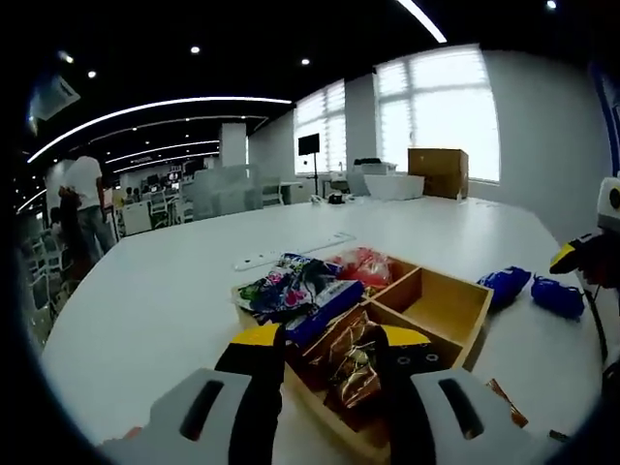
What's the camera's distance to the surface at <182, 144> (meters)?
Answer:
around 4.740 m
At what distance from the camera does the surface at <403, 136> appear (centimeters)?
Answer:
around 241.5 cm
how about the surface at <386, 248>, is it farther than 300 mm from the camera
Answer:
yes
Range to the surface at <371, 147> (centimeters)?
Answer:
around 283.1 cm
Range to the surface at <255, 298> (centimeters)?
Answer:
around 16.6 cm
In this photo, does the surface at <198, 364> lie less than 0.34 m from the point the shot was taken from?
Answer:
yes
